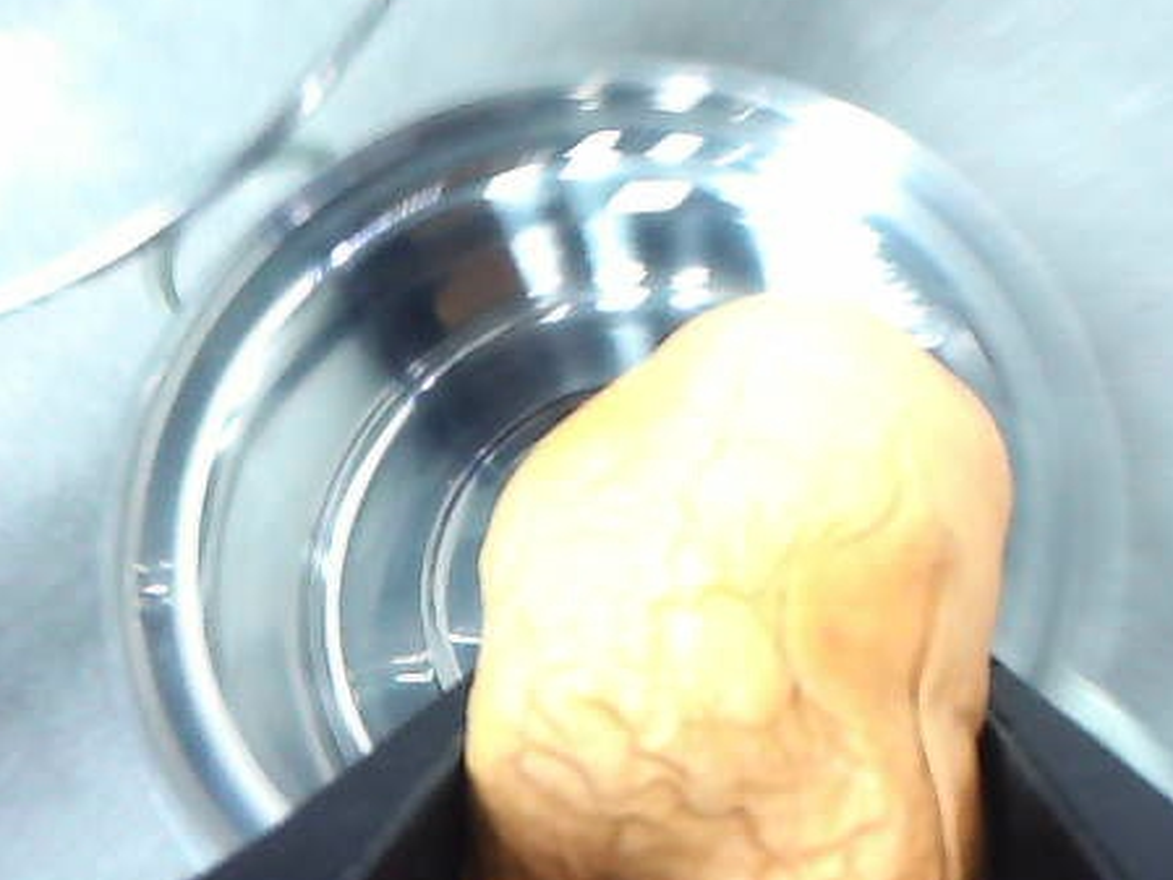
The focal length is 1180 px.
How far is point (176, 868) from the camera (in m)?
0.384
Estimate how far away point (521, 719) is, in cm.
9.8
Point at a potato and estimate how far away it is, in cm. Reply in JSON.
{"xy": [743, 628], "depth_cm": 9.5}
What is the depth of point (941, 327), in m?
0.317
